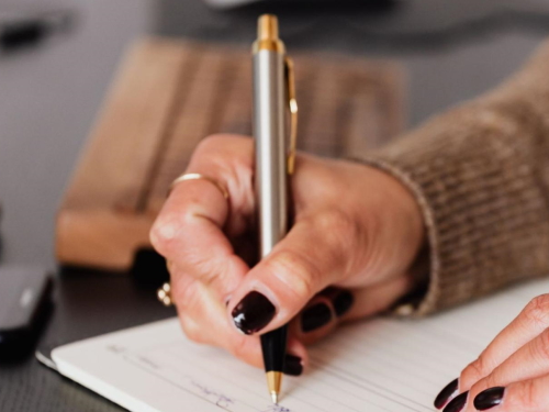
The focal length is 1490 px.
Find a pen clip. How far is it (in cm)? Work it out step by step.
Location: (293, 112)
Endpoints: (289, 57), (292, 174)
Size in the image = sqrt((292 - 289)**2 + (174 - 57)**2) = 117 px
True size ~ 4.0 cm
Distance from the camera = focal length * true size / size in the image = 1490 * 4.0 / 117 = 50.9 cm
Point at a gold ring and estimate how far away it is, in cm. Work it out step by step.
Location: (197, 178)
Endpoints: (171, 181), (226, 188)
Size in the image = sqrt((226 - 171)**2 + (188 - 181)**2) = 55 px
True size ~ 1.9 cm
Distance from the camera = focal length * true size / size in the image = 1490 * 1.9 / 55 = 51.5 cm
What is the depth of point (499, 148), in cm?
59.7
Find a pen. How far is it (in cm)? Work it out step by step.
Location: (272, 166)
Endpoints: (269, 14), (276, 403)
Size in the image = sqrt((276 - 269)**2 + (403 - 14)**2) = 389 px
True size ~ 13.1 cm
Distance from the camera = focal length * true size / size in the image = 1490 * 13.1 / 389 = 50.2 cm
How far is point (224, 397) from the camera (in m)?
0.480
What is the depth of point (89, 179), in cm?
62.3
